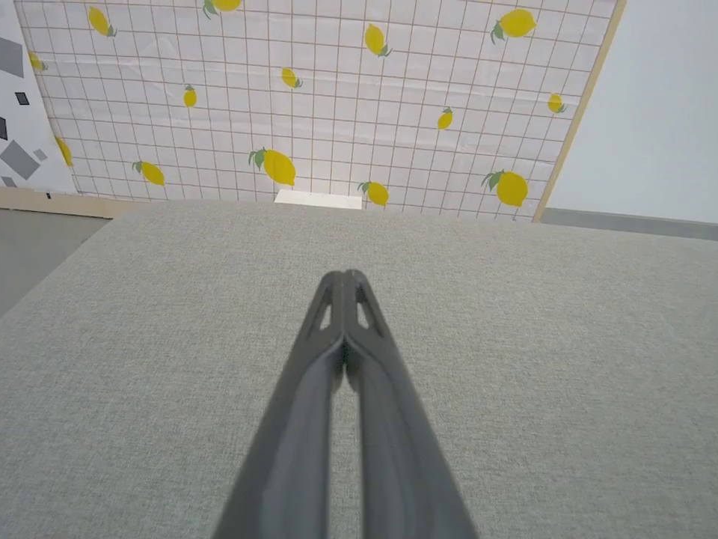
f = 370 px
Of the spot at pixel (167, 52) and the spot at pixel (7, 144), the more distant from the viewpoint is the spot at pixel (7, 144).
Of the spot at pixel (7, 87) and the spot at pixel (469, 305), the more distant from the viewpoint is the spot at pixel (7, 87).
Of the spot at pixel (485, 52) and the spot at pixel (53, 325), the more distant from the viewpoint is the spot at pixel (485, 52).
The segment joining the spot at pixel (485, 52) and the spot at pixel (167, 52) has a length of 69.2 cm.
